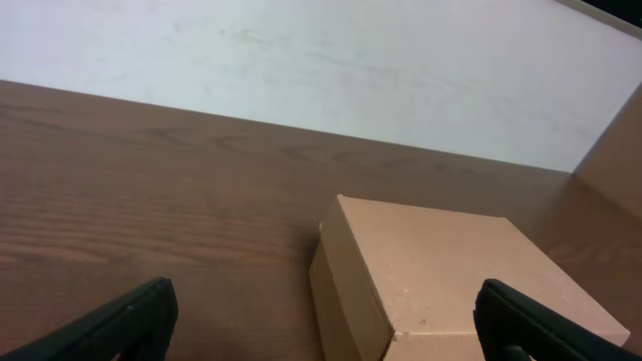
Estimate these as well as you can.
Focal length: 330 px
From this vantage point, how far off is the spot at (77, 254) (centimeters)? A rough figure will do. 28 centimeters
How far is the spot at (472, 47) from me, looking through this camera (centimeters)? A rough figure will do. 64 centimeters
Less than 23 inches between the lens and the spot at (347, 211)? yes
